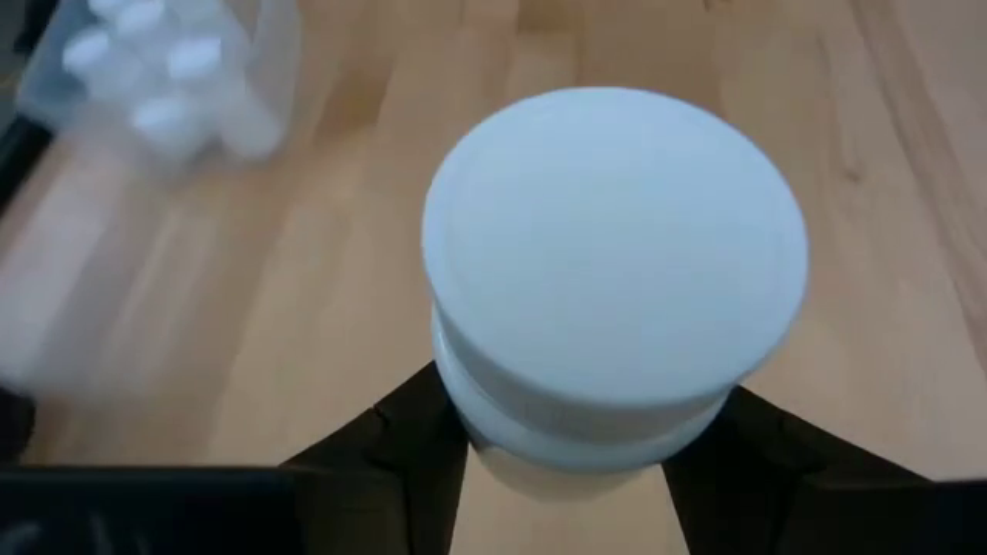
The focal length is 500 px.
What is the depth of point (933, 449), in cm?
21.1
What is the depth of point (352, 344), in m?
0.266
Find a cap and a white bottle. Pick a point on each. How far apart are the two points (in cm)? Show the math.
Cap: pixel (614, 244), depth ≈ 5.2 cm
White bottle: pixel (252, 128), depth ≈ 34.0 cm
Gap across the image ≈ 20.7 cm
Depth gap = 34.0 − 5.2 = 28.8 cm
Distance = √(gap across the image² + depth gap²) = √(20.7² + 28.8²) = 35.5 cm
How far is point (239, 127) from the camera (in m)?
0.335
